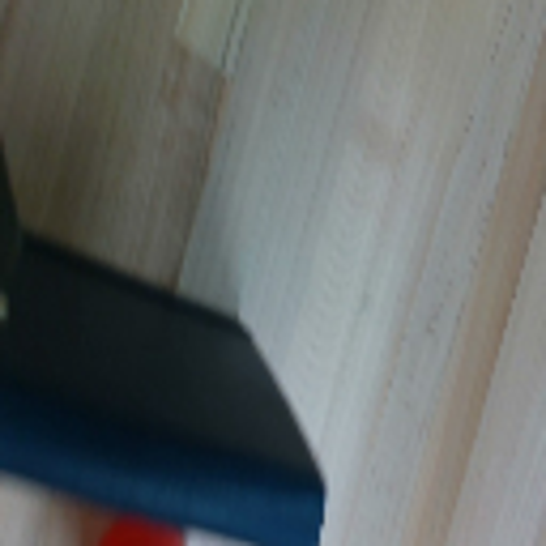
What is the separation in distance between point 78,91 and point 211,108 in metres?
0.069

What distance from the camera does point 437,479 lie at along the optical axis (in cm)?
34.0

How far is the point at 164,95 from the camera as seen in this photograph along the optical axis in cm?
28.6

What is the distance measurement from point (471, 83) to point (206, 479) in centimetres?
25.5

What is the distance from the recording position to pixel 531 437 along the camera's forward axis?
13.93 inches

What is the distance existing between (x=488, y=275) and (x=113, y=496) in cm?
26.3

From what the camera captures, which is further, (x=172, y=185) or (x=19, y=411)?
(x=172, y=185)

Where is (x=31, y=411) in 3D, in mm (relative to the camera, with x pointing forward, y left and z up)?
(157, 71, -31)

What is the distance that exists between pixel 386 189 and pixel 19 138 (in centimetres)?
20.5

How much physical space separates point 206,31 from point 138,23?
3.6 centimetres

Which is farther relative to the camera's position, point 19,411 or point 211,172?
point 211,172

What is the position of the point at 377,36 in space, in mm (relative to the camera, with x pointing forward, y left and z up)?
(311, -61, 104)

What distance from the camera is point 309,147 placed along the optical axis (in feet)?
1.007

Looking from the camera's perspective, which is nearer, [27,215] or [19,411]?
[19,411]

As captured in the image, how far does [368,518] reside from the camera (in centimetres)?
33.2

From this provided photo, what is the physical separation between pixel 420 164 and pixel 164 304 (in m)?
0.167

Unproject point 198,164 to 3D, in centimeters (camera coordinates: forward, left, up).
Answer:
(29.4, 4.2, 4.5)

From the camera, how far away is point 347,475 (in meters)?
0.327

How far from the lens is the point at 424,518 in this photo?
33.9cm

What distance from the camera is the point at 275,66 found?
0.299 metres

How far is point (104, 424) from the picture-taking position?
162 mm
